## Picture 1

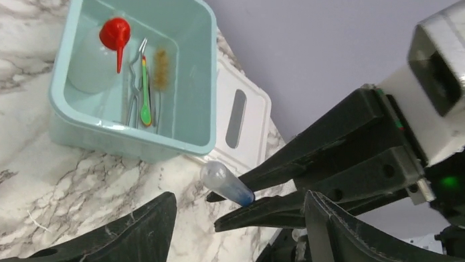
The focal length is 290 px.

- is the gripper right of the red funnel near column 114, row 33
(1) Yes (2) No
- (1)
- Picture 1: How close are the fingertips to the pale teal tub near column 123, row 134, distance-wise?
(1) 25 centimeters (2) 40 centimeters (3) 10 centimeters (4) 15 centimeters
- (1)
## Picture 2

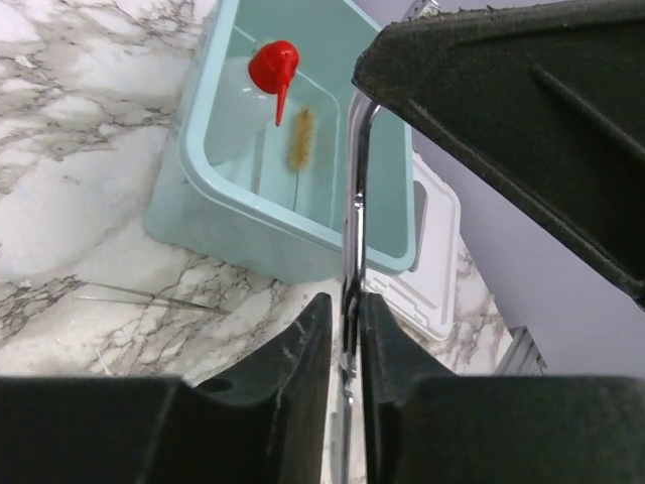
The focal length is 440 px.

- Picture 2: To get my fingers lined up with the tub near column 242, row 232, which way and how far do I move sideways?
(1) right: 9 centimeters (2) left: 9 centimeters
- (2)
